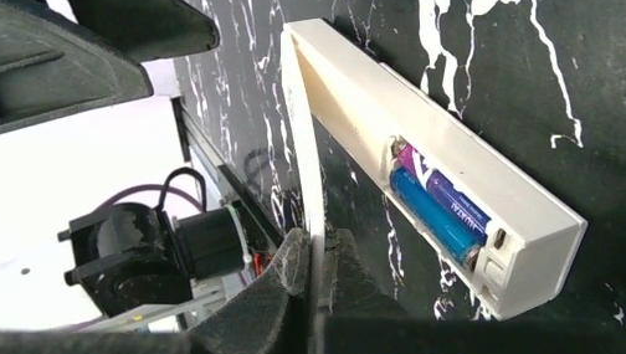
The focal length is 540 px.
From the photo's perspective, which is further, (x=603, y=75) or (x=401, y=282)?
(x=401, y=282)

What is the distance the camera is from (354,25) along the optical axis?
22.0 centimetres

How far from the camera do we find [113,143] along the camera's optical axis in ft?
2.44

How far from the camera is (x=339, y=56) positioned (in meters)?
0.20

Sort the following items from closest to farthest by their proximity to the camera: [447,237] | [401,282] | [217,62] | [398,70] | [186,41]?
[447,237] → [398,70] → [401,282] → [186,41] → [217,62]

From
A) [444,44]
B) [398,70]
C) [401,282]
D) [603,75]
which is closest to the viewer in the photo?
[603,75]

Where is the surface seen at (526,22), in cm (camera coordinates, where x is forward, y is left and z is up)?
(13.4, -5.4, 3.9)

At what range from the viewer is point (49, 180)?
0.73m

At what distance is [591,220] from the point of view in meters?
0.13

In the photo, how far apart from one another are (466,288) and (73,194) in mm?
674

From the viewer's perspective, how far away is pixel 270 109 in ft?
1.19

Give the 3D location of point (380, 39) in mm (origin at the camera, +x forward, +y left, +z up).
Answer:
(204, -26, 52)

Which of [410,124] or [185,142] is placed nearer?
[410,124]

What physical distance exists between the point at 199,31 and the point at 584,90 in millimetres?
194

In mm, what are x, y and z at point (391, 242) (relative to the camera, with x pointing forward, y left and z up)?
(240, -36, -29)

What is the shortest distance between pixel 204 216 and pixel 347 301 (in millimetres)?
410

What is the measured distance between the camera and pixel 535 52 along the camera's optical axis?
13.3cm

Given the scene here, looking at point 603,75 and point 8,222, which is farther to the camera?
point 8,222

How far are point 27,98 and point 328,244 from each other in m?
0.16

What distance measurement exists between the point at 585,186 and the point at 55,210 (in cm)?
74.6

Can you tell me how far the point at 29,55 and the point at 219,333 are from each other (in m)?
0.18

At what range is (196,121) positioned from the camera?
25.67 inches

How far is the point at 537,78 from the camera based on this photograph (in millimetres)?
135
